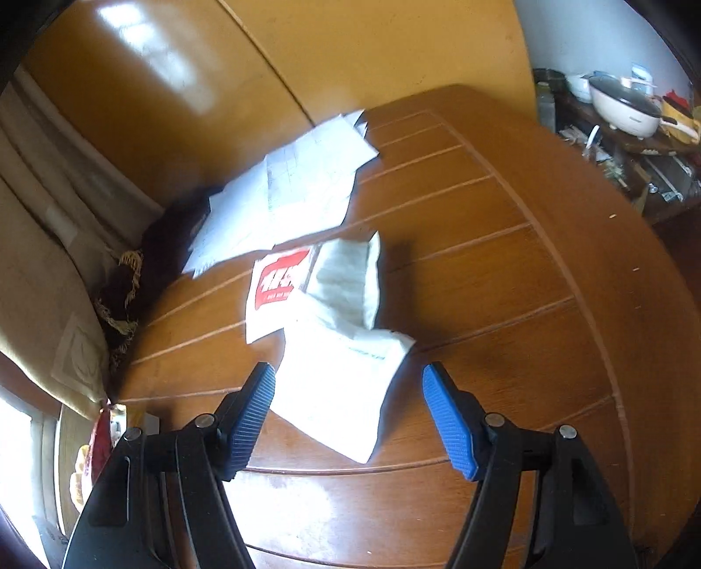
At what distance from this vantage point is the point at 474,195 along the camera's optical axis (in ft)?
0.630

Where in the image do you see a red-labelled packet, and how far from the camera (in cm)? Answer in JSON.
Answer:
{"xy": [276, 289], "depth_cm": 17.0}

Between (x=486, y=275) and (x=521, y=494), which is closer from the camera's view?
(x=521, y=494)

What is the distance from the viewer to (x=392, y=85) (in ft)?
1.148

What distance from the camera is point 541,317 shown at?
4.94 inches

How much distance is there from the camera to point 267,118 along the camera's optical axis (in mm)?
391

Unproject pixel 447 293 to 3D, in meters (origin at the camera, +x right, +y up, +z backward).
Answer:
(0.062, 0.001, -0.162)

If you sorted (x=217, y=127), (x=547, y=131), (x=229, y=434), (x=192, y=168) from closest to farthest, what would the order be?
(x=229, y=434), (x=547, y=131), (x=217, y=127), (x=192, y=168)

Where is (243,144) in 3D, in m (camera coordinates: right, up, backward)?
(-0.201, 0.286, -0.425)

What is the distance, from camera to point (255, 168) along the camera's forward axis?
1.401 ft

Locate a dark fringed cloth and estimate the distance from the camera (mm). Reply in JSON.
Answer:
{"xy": [127, 280], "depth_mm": 376}

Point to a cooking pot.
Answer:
[622,105]

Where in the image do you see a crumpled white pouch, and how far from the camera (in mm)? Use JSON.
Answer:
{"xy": [346, 280], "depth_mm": 161}

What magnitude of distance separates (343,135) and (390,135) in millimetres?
86

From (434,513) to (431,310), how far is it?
4.70 inches

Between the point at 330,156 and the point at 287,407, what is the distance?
0.313 meters

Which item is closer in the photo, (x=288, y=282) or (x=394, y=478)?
(x=394, y=478)

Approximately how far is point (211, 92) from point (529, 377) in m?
0.561

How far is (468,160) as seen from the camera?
0.217m

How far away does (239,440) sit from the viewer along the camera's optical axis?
0.073 meters

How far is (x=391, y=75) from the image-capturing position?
335 mm

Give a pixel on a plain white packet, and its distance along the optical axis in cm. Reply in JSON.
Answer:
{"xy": [342, 381], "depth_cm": 13.3}
